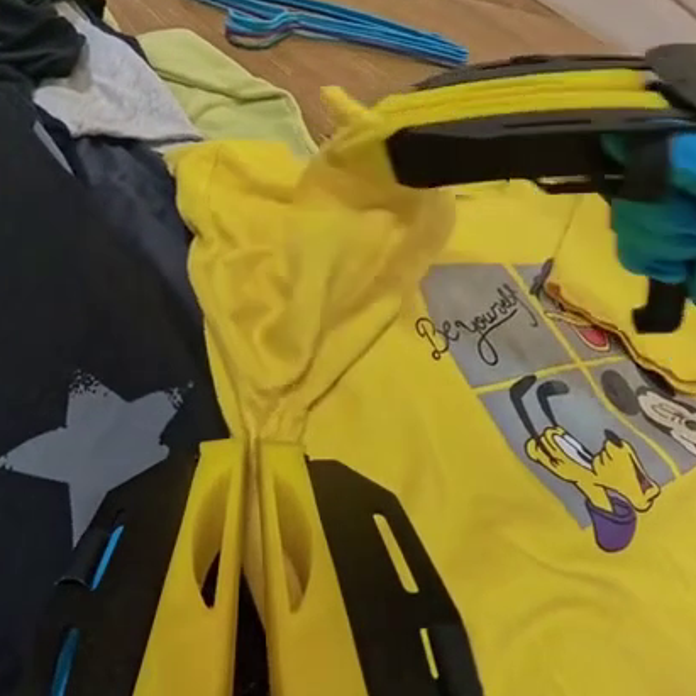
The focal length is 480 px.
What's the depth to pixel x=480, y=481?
Roughly 217 mm from the viewpoint.

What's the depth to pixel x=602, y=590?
Roughly 193 mm from the viewpoint.

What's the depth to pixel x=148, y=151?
Roughly 349 mm from the viewpoint.

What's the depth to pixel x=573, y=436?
Roughly 259 mm from the viewpoint.

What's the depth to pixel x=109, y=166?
Roughly 317 mm from the viewpoint.

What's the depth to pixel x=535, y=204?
Roughly 440 mm from the viewpoint.

